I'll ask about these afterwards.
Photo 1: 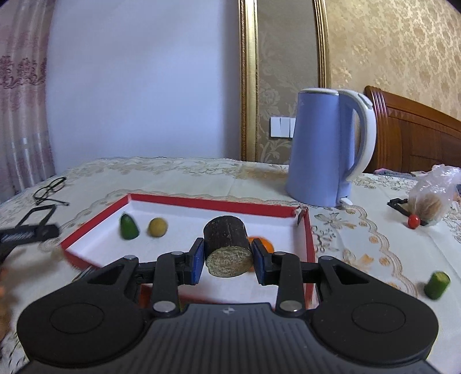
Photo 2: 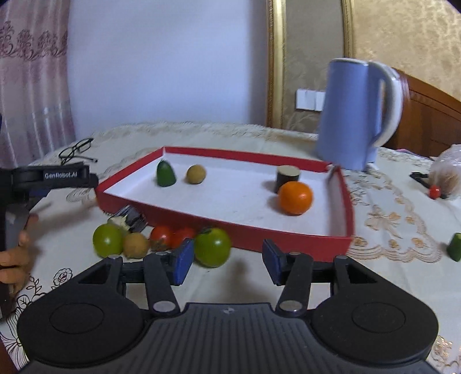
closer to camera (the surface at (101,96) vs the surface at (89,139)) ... surface at (89,139)
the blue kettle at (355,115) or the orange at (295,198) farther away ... blue kettle
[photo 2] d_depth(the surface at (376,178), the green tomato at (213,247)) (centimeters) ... 18
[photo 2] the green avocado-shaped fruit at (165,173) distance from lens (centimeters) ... 32
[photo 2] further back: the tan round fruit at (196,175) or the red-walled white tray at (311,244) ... tan round fruit
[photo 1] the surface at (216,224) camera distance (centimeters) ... 14
